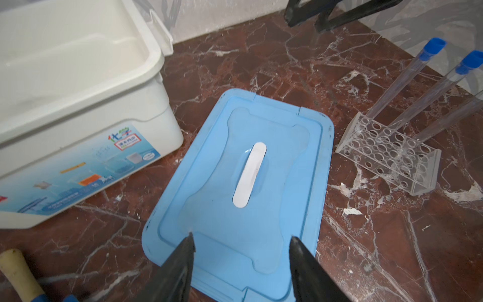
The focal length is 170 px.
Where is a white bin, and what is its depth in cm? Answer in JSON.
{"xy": [88, 122], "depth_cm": 17.8}
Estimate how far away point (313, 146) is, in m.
0.31
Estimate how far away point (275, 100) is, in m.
0.37
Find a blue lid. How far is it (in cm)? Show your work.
Position in the image: (242, 238)
Endpoints: (178, 168), (319, 228)
Size in pixels = √((319 - 178)² + (228 - 168)²) = 153 px
True size ≈ 24.3 cm
Distance = focal length · true size / size in pixels = 170 · 24.3 / 153 = 27.0 cm
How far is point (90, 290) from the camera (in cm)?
23.1
